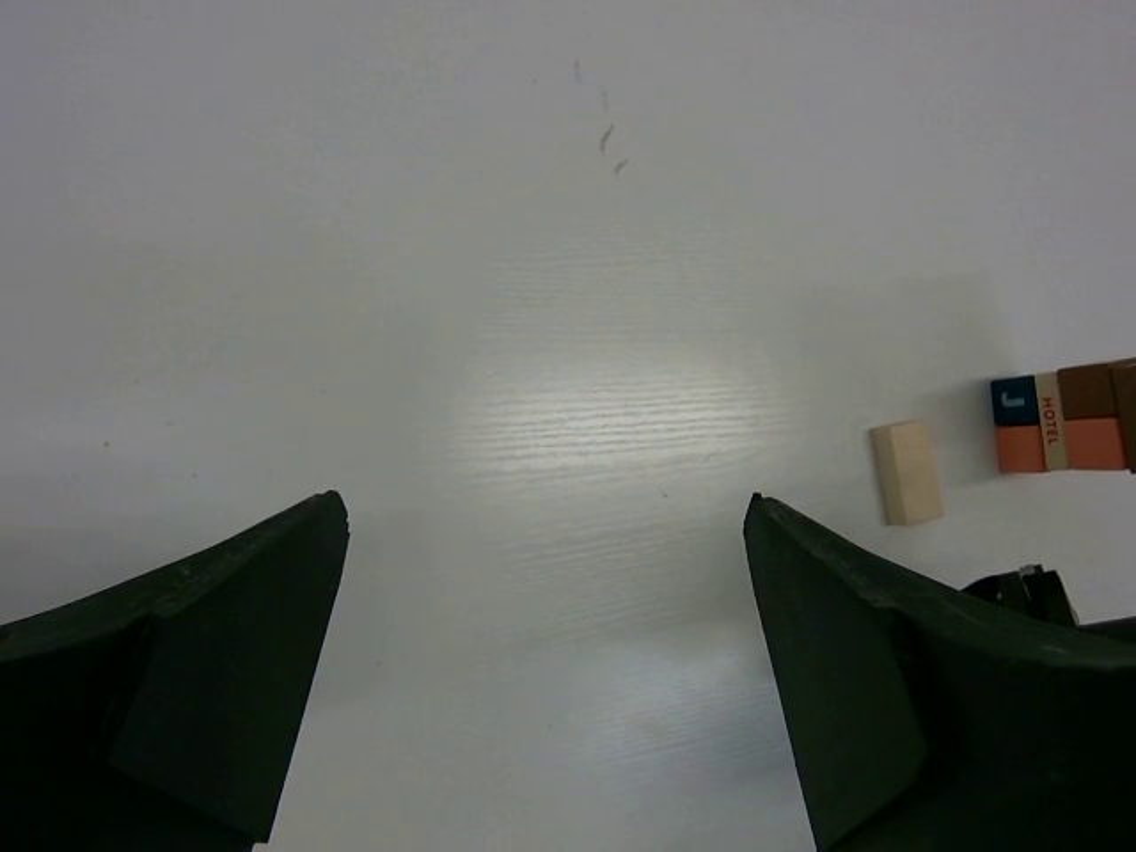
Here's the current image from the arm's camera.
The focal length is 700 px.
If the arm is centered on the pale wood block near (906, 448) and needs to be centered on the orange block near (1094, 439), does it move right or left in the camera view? Right
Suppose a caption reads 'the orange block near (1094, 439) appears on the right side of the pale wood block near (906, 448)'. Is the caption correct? Yes
